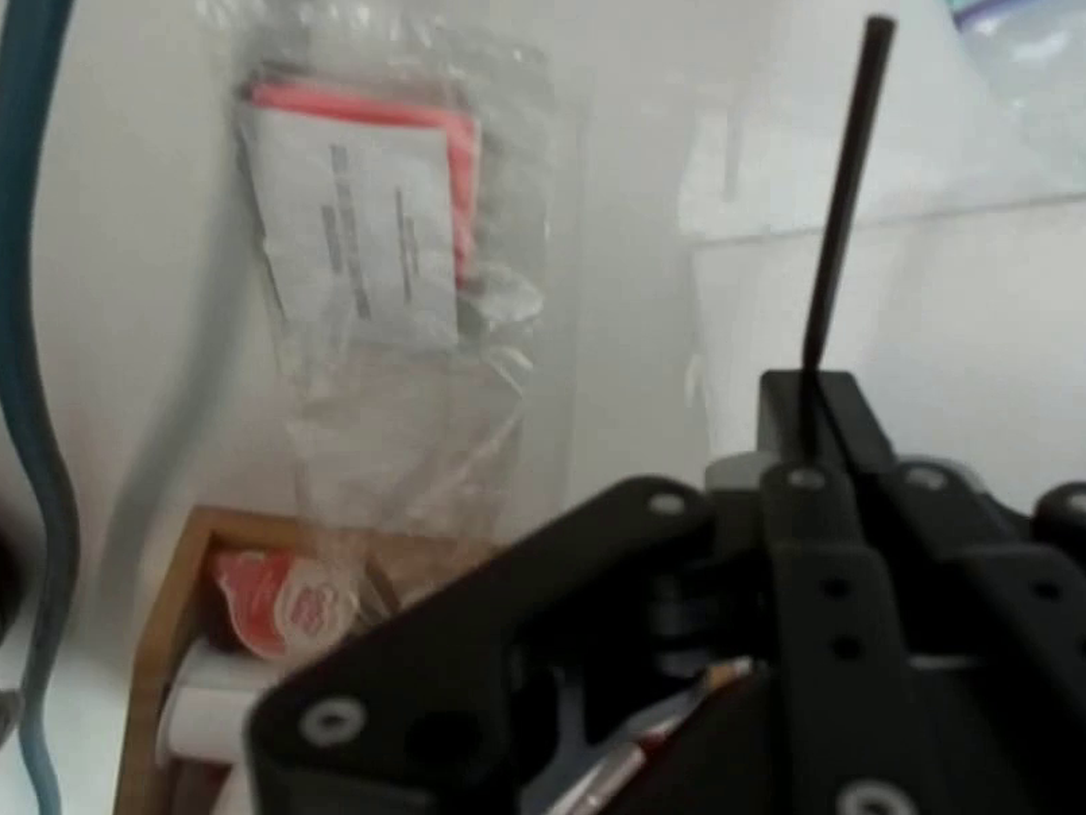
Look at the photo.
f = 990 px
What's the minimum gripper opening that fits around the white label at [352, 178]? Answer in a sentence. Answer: In reality, the white label at [352, 178] is 42 mm wide.
